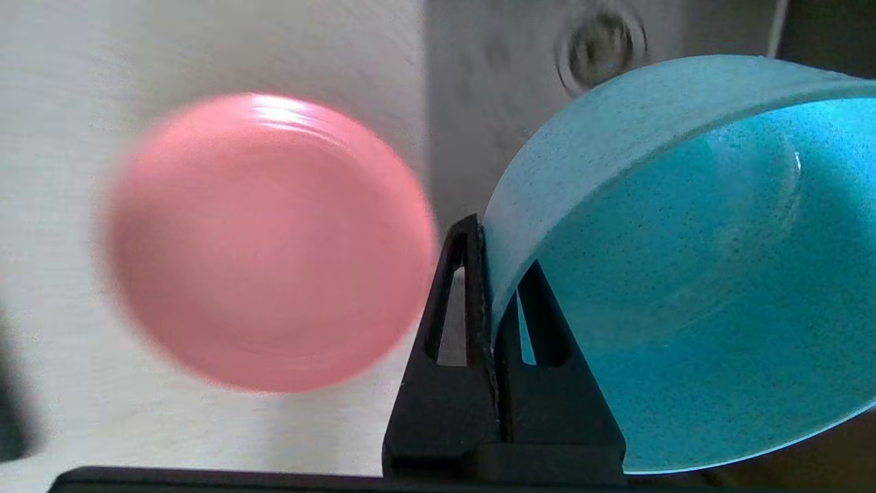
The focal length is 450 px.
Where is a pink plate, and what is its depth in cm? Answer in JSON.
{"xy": [272, 235], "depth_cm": 28.8}
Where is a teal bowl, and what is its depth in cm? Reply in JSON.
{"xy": [734, 358], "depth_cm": 17.1}
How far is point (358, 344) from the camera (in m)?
0.298
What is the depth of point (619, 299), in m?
0.185
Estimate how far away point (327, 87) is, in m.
0.272
